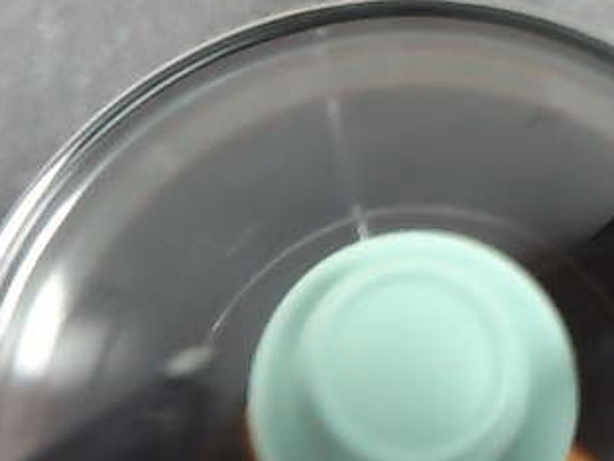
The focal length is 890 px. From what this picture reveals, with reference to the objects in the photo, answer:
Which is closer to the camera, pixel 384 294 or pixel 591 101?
pixel 384 294

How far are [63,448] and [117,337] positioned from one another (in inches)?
3.22

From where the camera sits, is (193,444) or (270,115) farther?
(270,115)

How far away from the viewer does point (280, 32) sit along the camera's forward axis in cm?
17.5

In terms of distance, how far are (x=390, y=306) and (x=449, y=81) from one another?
0.071 metres

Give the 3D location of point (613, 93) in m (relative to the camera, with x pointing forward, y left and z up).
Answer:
(0.165, -0.059, 0.026)

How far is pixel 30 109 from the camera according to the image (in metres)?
0.348

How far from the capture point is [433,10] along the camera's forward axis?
0.170 meters

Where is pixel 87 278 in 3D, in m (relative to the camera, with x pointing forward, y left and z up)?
(0.180, 0.041, -0.009)

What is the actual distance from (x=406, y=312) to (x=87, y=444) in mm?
40

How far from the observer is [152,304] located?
187 millimetres

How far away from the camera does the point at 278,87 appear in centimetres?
17.9

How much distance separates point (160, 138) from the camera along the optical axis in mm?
178

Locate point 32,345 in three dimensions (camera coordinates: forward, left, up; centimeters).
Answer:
(17.4, 4.9, -2.0)

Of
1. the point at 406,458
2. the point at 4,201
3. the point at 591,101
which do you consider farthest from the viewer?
the point at 4,201

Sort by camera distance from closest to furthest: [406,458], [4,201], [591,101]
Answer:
1. [406,458]
2. [591,101]
3. [4,201]

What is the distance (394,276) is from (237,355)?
0.079 metres

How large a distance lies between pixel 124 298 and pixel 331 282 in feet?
0.224

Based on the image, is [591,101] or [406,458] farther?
[591,101]

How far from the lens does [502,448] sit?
0.390ft

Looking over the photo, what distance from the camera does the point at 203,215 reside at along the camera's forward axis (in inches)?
7.38

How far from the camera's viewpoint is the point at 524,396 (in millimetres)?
119
